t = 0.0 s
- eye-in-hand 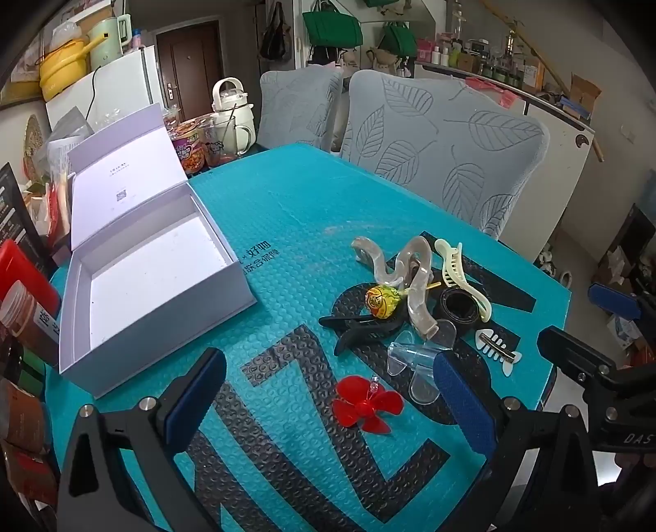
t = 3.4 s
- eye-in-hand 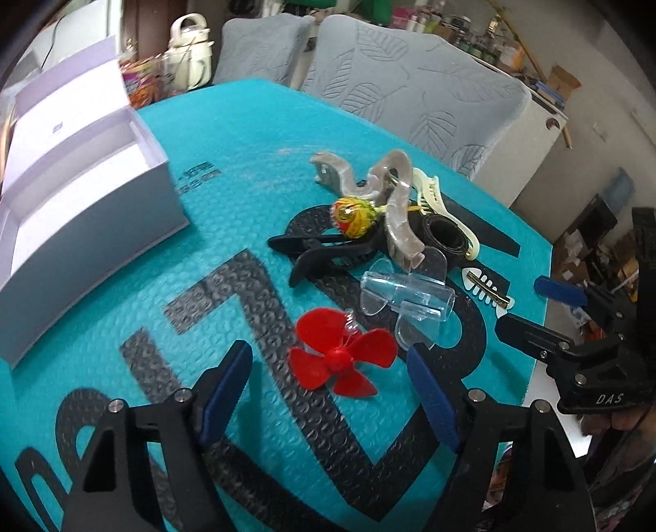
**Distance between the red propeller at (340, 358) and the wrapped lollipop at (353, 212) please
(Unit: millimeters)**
82

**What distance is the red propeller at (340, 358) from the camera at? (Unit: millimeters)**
109

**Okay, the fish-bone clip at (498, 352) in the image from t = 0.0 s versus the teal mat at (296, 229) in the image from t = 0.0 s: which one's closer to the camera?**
fish-bone clip

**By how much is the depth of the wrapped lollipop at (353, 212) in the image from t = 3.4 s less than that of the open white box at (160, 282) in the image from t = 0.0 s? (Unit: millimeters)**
114

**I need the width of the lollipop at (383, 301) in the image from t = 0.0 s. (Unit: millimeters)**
27

